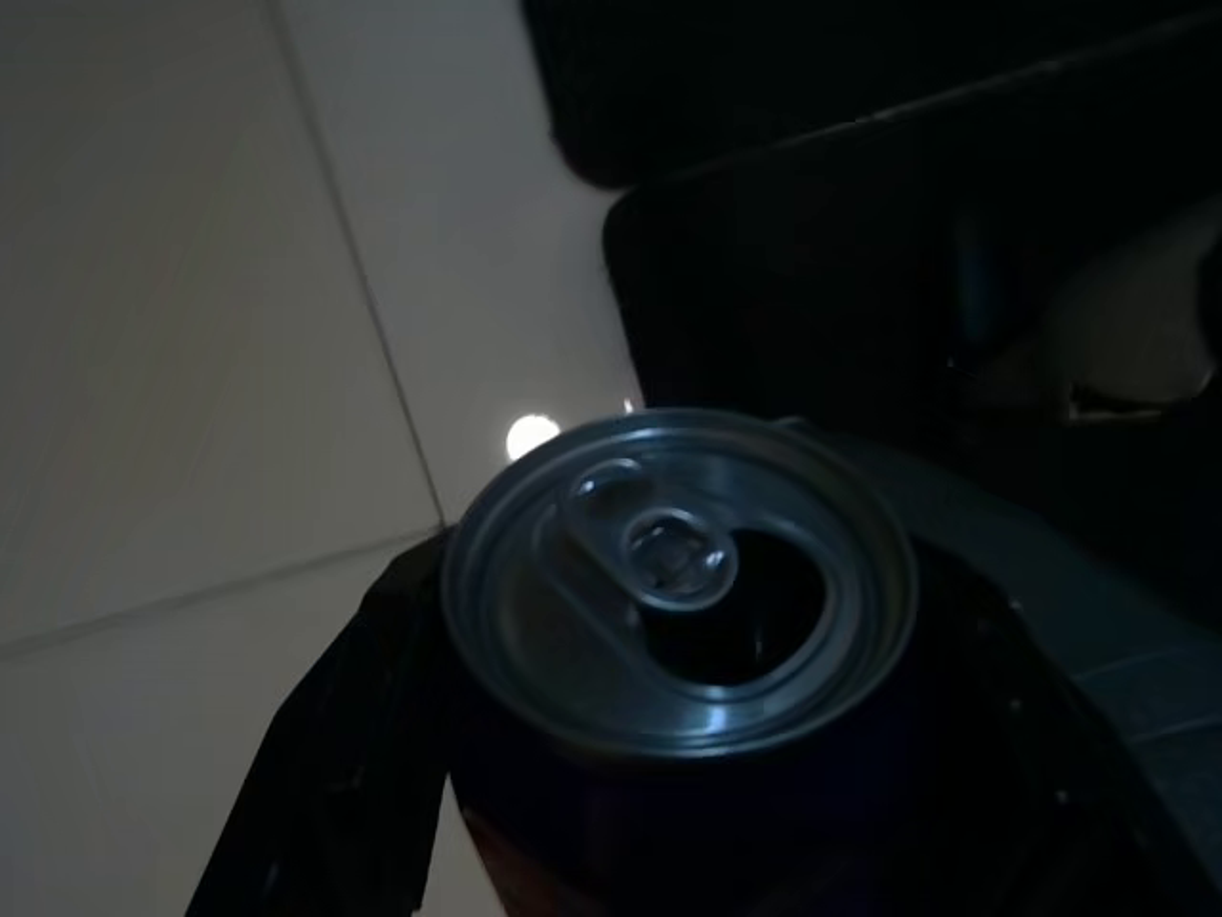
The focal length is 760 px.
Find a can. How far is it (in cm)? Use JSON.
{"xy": [680, 587], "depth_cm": 7.8}
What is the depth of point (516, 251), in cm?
30.9
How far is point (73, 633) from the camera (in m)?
0.349
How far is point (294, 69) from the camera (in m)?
0.307
